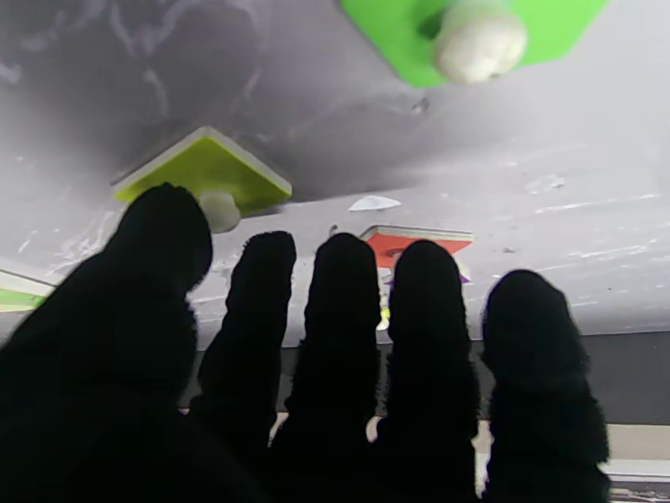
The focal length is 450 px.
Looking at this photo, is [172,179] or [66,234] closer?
[172,179]

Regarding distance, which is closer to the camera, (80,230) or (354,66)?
(354,66)

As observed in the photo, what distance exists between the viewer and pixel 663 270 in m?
0.264

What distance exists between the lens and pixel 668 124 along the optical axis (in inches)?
4.74

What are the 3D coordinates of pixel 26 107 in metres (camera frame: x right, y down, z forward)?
(-0.068, -0.032, 0.090)

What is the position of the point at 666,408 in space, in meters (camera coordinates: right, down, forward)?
(0.334, 0.160, 0.502)

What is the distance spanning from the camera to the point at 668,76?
0.336ft

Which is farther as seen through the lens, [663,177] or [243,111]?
[663,177]

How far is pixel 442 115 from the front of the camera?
10.7cm

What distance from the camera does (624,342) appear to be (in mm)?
521

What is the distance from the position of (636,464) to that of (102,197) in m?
0.569

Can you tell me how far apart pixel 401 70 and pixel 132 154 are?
0.230ft

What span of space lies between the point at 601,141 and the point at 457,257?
0.311ft

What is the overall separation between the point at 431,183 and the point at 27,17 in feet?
0.359

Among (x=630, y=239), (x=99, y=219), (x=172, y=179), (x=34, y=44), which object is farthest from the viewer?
(x=630, y=239)

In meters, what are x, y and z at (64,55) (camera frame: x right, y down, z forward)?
(-0.051, -0.037, 0.077)

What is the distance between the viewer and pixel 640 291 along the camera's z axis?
31.2 centimetres

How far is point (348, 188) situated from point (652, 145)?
8.1 centimetres

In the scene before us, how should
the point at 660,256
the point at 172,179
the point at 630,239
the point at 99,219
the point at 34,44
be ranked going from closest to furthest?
the point at 34,44
the point at 172,179
the point at 99,219
the point at 630,239
the point at 660,256

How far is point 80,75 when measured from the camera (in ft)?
0.271

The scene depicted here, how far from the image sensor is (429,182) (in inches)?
5.46

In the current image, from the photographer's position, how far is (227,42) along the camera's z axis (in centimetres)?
7.9

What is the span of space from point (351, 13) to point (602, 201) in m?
0.128
